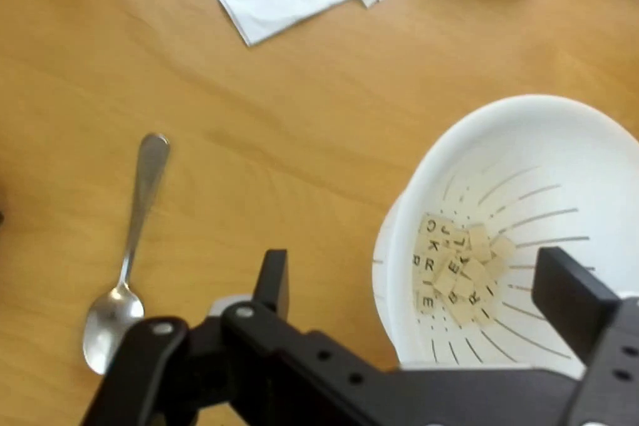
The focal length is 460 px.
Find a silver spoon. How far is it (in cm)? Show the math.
Location: (117, 307)
Edge pixels: (97, 372), (168, 144)
Apparent size = √((168 - 97)² + (372 - 144)²) = 239 px
True size ≈ 18.7 cm
Distance = focal length × true size / apparent size = 460 × 18.7 / 239 = 36.0 cm
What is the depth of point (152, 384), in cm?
8.8
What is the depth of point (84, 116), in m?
0.37
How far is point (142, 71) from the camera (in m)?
0.39
